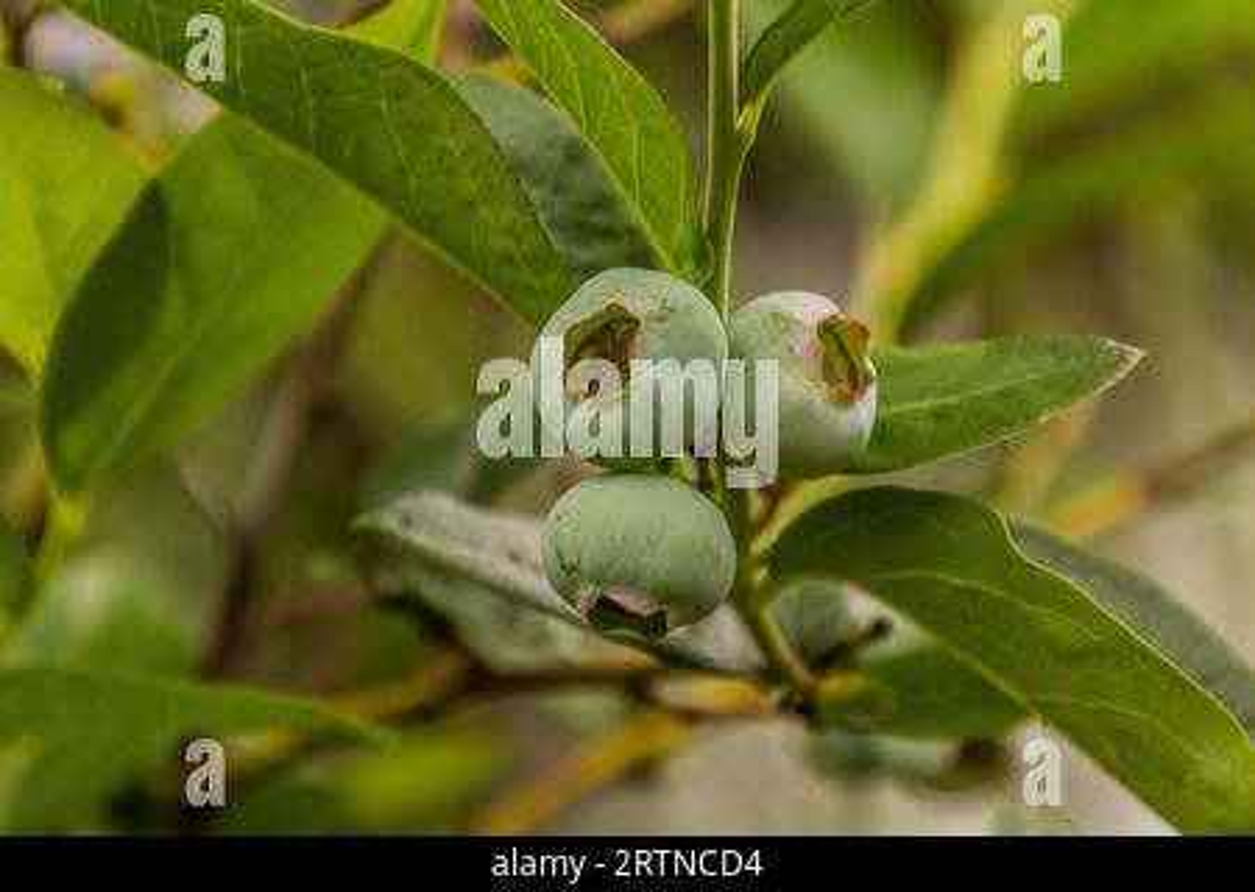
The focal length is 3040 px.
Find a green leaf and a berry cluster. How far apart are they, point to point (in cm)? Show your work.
Green leaf: at (492, 572), depth: about 21.1 cm
Berry cluster: at (667, 517), depth: about 17.7 cm
Offset in the image plane: about 1.3 cm
Depth offset = 21.1 - 17.7 = 3.4 cm
Straight-line distance = sqrt(offset in the image plane^2 + depth offset^2) = sqrt(1.3^2 + 3.4^2) = 3.6 cm
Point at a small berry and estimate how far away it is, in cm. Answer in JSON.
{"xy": [640, 553], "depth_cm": 17.6}
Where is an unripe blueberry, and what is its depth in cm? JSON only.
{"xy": [628, 338], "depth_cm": 17.9}
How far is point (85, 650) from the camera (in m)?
0.289
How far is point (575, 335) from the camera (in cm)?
18.0
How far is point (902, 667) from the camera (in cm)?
23.0
